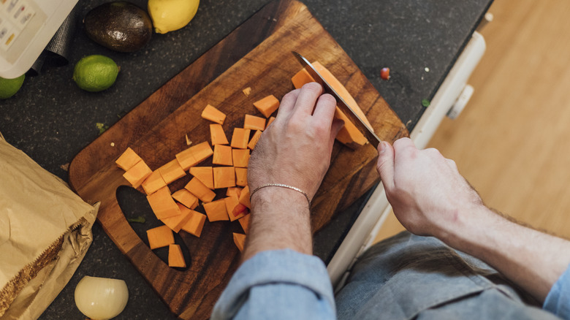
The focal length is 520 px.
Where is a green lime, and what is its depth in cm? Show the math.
Location: (95, 73)
Endpoints: (73, 77), (118, 69)
Size in pixels = sqrt((118 - 73)**2 + (77 - 69)**2) = 46 px
Real size ~ 6.1 cm
Depth = focal length * real size / size in pixels = 520 * 6.1 / 46 = 69.0 cm
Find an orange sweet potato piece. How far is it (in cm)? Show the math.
Location: (342, 91)
Endpoints: (313, 63), (364, 143)
Size in pixels = sqrt((364 - 313)**2 + (143 - 63)**2) = 95 px
Real size ~ 12.8 cm
Depth = focal length * real size / size in pixels = 520 * 12.8 / 95 = 70.1 cm
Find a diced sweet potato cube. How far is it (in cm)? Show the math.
Location: (194, 155)
Endpoints: (178, 163), (210, 147)
Size in pixels = sqrt((210 - 178)**2 + (163 - 147)**2) = 36 px
Real size ~ 4.8 cm
Depth = focal length * real size / size in pixels = 520 * 4.8 / 36 = 69.3 cm
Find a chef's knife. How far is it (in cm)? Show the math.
Location: (340, 101)
Endpoints: (294, 51), (378, 144)
Size in pixels = sqrt((378 - 294)**2 + (144 - 51)**2) = 125 px
Real size ~ 16.2 cm
Depth = focal length * real size / size in pixels = 520 * 16.2 / 125 = 67.4 cm
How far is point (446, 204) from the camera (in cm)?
55.6
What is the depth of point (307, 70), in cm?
69.0
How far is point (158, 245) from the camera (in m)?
0.697
